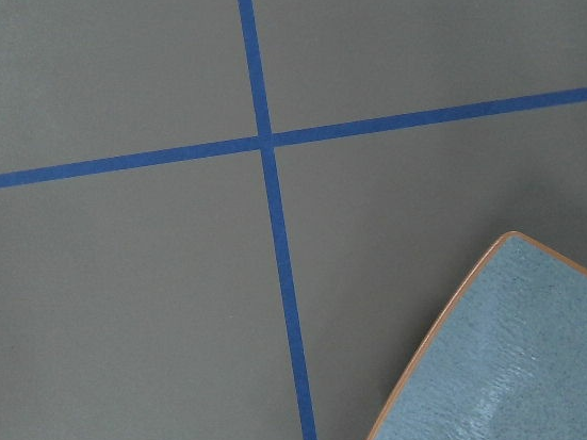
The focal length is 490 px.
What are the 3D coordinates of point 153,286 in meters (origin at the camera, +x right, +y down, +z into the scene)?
(-0.104, 0.049, 0.369)

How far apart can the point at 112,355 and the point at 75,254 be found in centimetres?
8.0

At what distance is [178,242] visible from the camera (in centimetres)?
36.9

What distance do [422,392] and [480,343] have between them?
49 mm

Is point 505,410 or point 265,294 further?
point 265,294

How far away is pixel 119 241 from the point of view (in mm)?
370

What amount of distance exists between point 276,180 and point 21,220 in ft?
0.63

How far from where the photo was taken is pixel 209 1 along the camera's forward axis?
0.37 metres

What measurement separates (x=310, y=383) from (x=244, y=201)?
0.472 ft

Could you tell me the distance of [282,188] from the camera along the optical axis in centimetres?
36.9

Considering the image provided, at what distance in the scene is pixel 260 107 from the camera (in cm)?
37.0

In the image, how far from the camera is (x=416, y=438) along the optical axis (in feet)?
1.01

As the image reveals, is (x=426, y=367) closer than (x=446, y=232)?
Yes

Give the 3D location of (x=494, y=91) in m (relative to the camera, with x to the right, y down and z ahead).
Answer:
(0.149, -0.096, 0.368)

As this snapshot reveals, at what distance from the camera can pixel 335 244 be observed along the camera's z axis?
367 millimetres

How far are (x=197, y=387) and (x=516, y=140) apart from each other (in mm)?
300

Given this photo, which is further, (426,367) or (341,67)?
(341,67)

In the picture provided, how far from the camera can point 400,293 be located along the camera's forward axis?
0.36 m

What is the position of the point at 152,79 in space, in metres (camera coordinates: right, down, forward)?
(-0.104, -0.104, 0.372)

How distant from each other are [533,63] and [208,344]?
0.32 metres

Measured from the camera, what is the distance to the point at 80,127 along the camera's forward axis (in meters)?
0.37
